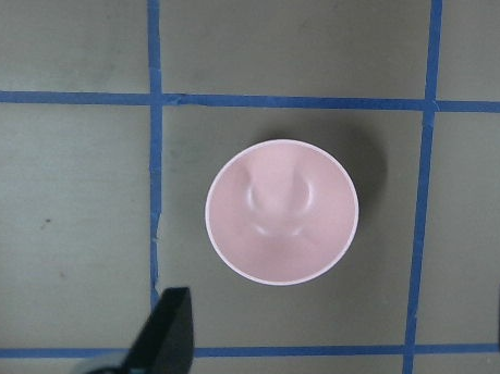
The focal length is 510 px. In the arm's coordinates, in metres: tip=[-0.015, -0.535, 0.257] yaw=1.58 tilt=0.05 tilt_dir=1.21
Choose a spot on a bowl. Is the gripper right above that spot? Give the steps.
Bowl: pixel (281, 212)
Spot straight below the gripper: (307, 149)
Offset right in the picture ≈ -0.022 m
Offset up in the picture ≈ -0.061 m
Picture right, in the arm's axes = (cos(yaw), sin(yaw)) = (cos(1.58), sin(1.58)) = (-0.009, 1.000)
Picture up, in the arm's axes = (-sin(yaw), cos(yaw)) = (-1.000, -0.009)
Move = offset right * picture right + offset up * picture up = -0.022 * (-0.009, 1.000) + (-0.061) * (-1.000, -0.009) = (0.061, -0.021) m
Target = tip + move = (-0.015, -0.535) + (0.061, -0.021) = (0.046, -0.556) m
Distance to move = sqrt(0.061^2 + (-0.021)^2) = 0.065 m
Lined up (within 0.02 m)? 0.065 >= 0.02, so no
